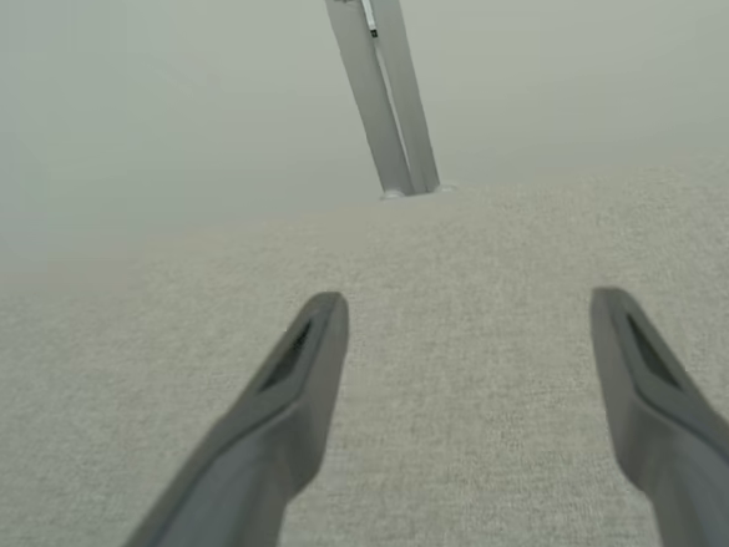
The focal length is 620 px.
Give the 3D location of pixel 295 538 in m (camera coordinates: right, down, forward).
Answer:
(-0.023, 0.093, 0.223)

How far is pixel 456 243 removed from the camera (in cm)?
35.9

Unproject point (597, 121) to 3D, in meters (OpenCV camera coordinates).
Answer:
(0.264, -0.172, 0.668)

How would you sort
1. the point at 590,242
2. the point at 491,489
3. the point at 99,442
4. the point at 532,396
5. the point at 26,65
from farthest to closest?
the point at 26,65 → the point at 590,242 → the point at 99,442 → the point at 532,396 → the point at 491,489

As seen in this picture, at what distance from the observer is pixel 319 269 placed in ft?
1.228

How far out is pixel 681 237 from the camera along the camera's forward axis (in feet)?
1.004

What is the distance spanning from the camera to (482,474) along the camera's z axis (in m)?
0.221

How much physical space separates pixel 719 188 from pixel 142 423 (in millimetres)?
334

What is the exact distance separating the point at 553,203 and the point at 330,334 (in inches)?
12.05

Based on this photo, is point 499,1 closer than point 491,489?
No

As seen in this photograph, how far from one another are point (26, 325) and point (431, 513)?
0.319m

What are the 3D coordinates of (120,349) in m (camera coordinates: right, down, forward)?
(-0.132, 0.042, 0.361)

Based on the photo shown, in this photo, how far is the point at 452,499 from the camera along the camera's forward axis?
216 mm

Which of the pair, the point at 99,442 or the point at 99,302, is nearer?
the point at 99,442

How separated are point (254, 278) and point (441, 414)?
0.179 m

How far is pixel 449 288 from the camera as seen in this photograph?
0.320 m

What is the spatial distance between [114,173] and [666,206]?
731mm

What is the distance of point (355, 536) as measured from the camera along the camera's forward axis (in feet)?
0.711

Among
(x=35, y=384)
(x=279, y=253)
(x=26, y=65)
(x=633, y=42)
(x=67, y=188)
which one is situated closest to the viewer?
(x=35, y=384)

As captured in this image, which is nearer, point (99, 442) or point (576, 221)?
point (99, 442)

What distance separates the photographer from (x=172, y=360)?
33.5cm

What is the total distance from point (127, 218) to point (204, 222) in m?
0.112

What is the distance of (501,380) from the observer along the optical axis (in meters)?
0.254
